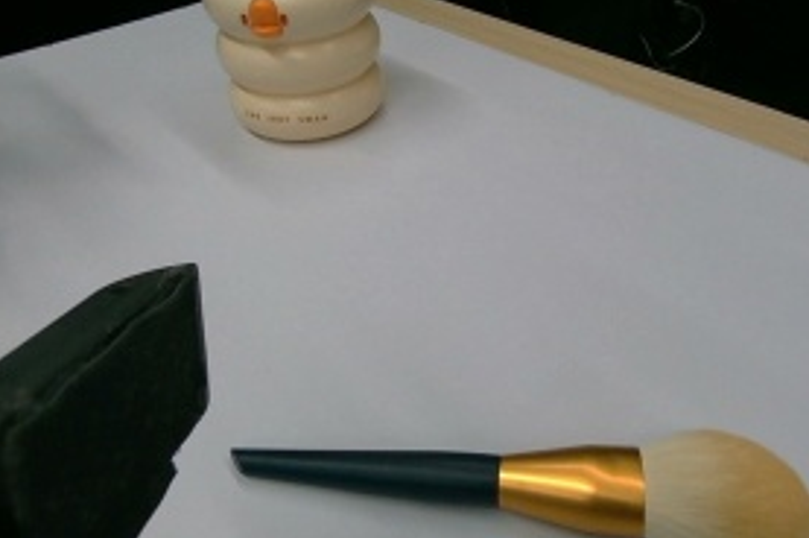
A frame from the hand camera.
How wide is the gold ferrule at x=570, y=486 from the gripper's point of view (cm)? 2.4 cm.
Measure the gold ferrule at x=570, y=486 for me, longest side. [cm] 4.5 cm.
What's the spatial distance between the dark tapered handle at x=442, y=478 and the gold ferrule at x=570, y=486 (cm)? 4.2 cm.
